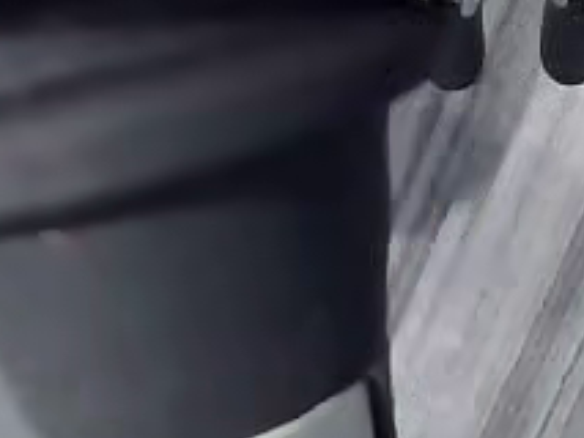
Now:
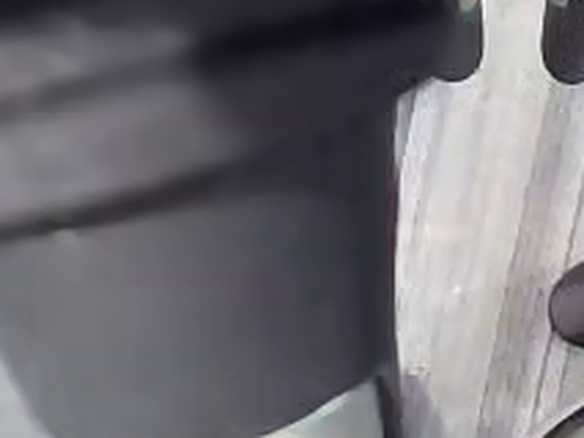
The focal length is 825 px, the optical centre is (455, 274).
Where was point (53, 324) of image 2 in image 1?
on the gripper
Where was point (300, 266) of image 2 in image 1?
on the gripper
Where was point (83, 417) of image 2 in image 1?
on the gripper
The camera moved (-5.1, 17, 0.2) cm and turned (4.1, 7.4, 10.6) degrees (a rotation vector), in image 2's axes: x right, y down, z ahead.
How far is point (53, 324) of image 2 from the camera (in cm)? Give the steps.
In image 1: it moves with the camera, so can't triangulate
Depth by eye ~ 6.0 cm
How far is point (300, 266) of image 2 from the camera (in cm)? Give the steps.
In image 1: it moves with the camera, so can't triangulate
Depth by eye ~ 6.3 cm
